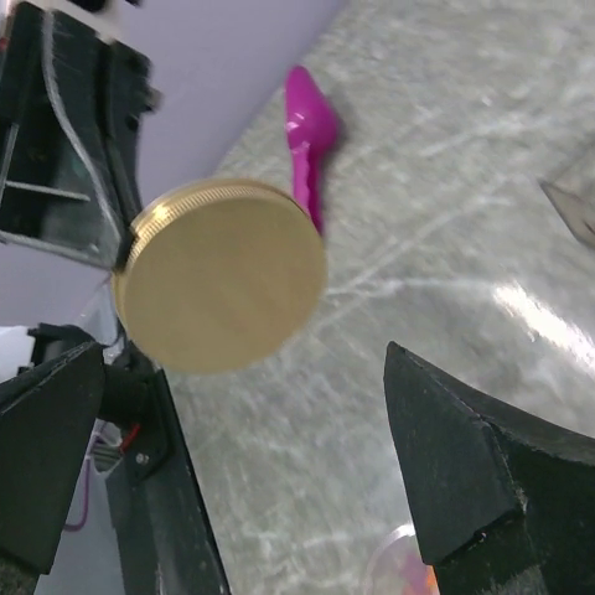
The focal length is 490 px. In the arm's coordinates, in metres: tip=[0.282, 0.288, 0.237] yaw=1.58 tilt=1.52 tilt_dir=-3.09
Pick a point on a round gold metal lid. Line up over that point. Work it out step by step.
Round gold metal lid: at (222, 278)
Going straight down, the gripper lands at: (515, 490)
Error right in the image ≈ -0.014 m
Error up in the image ≈ 0.037 m
Image right, in the arm's axes = (cos(yaw), sin(yaw)) = (cos(1.58), sin(1.58)) = (-0.009, 1.000)
Image up, in the arm's axes = (-sin(yaw), cos(yaw)) = (-1.000, -0.009)
Move = error right * image right + error up * image up = -0.014 * (-0.009, 1.000) + 0.037 * (-1.000, -0.009) = (-0.037, -0.014) m
New position = tip + move = (0.282, 0.288) + (-0.037, -0.014) = (0.245, 0.274) m
Length of the move = sqrt((-0.037)^2 + (-0.014)^2) = 0.040 m
Lined up before the move (within 0.02 m)? 0.040 >= 0.02, so no
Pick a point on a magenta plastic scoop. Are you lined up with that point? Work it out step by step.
Magenta plastic scoop: at (311, 118)
Going straight down, the gripper lands at: (515, 490)
Error right in the image ≈ -0.075 m
Error up in the image ≈ 0.369 m
Image right, in the arm's axes = (cos(yaw), sin(yaw)) = (cos(1.58), sin(1.58)) = (-0.009, 1.000)
Image up, in the arm's axes = (-sin(yaw), cos(yaw)) = (-1.000, -0.009)
Move = error right * image right + error up * image up = -0.075 * (-0.009, 1.000) + 0.369 * (-1.000, -0.009) = (-0.368, -0.078) m
New position = tip + move = (0.282, 0.288) + (-0.368, -0.078) = (-0.086, 0.210) m
Length of the move = sqrt((-0.368)^2 + (-0.078)^2) = 0.376 m
Lined up (within 0.02 m)? 0.376 >= 0.02, so no
